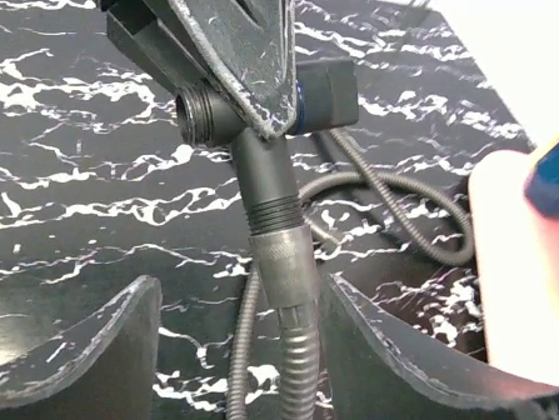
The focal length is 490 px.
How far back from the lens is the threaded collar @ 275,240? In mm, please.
Approx. 165 millimetres
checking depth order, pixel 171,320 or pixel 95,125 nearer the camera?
Pixel 171,320
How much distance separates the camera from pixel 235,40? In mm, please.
Approx. 153 millimetres
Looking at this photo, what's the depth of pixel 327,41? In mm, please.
Approx. 663 millimetres
